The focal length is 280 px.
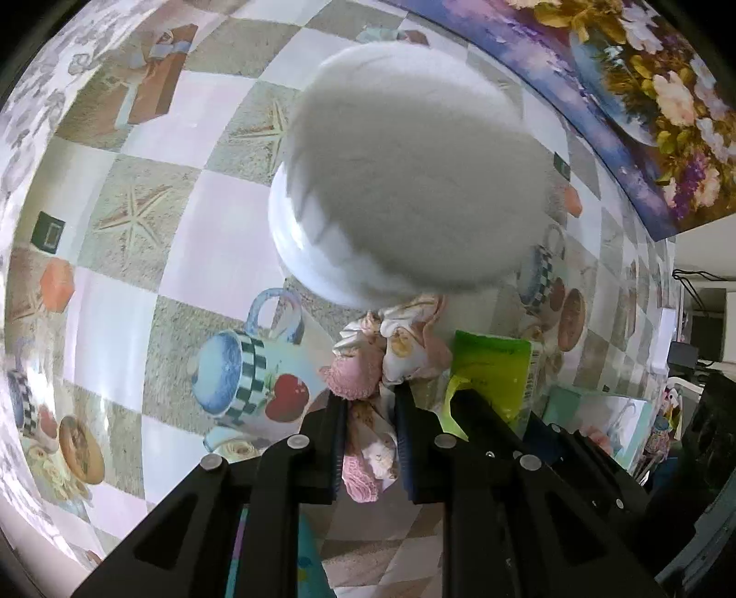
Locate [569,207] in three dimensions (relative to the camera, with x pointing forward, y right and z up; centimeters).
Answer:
(18.4, 17.5, 9.3)

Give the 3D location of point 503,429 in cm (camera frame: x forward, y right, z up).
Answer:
(10.9, 6.1, -5.1)

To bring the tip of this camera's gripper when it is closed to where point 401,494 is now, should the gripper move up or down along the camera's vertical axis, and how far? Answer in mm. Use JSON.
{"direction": "down", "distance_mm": 83}

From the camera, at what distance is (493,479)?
0.066 m

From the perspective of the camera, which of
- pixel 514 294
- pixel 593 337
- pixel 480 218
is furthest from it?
pixel 593 337

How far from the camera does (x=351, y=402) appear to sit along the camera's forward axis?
10.8 cm

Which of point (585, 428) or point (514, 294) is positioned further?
point (585, 428)

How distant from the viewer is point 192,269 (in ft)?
0.381

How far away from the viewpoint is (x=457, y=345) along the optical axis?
0.145m

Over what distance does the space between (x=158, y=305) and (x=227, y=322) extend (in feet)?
0.127

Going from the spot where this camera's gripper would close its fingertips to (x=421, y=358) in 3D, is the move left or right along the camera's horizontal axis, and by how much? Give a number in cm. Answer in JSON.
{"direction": "right", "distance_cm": 2.2}

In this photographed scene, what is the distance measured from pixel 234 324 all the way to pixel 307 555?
127mm

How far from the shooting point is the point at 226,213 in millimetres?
119

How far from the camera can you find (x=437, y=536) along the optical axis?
174 millimetres

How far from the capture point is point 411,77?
35 millimetres

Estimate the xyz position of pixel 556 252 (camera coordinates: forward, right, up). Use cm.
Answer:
(18.0, 14.8, 5.0)

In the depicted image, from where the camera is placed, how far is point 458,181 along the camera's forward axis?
3.9 centimetres

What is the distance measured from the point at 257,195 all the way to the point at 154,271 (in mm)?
65

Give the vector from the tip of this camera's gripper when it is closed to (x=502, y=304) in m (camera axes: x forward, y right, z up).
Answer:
(0.037, 0.088, 0.042)

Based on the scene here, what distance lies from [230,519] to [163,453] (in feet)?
0.320

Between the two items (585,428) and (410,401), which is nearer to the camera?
(410,401)

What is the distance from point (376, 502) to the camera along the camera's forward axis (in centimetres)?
15.4

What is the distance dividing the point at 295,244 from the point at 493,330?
0.145 meters

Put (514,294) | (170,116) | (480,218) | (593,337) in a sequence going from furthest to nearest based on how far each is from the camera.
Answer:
(593,337) > (514,294) > (170,116) > (480,218)

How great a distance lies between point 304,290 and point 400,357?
0.058m

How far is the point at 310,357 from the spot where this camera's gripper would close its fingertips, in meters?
0.032
